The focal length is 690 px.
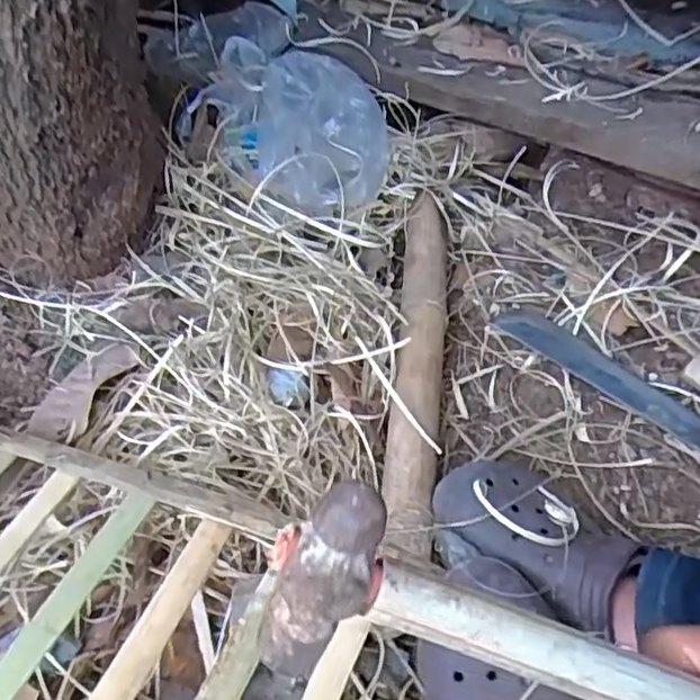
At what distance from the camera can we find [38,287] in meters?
0.70

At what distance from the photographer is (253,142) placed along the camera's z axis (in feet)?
2.70

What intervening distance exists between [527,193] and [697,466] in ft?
1.31

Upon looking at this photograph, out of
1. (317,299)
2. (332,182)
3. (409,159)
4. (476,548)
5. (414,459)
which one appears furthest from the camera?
(409,159)

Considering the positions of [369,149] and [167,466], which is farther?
[369,149]

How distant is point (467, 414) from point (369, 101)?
0.42m

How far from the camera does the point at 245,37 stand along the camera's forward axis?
2.925 ft

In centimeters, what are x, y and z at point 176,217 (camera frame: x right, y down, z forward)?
(-19.7, -15.0, 77.8)

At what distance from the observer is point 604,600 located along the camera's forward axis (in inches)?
18.29

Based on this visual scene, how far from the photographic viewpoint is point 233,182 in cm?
79.4

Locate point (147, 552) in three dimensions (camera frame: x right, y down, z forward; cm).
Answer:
(-15.7, 15.7, 53.4)

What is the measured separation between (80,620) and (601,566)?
0.38 metres

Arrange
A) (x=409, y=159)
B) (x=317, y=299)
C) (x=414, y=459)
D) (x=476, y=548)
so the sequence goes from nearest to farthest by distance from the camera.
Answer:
(x=476, y=548) → (x=414, y=459) → (x=317, y=299) → (x=409, y=159)

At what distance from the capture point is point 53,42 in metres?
0.53

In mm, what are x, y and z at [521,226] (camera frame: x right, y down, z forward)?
(209, -150, 835)

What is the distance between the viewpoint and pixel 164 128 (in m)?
0.79

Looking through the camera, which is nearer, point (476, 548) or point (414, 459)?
point (476, 548)

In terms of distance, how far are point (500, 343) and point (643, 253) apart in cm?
20.6

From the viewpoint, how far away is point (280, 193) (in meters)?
0.80

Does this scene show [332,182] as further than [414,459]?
Yes

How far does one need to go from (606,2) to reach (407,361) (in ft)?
2.03

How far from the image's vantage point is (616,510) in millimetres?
615

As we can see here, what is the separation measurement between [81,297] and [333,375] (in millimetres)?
279
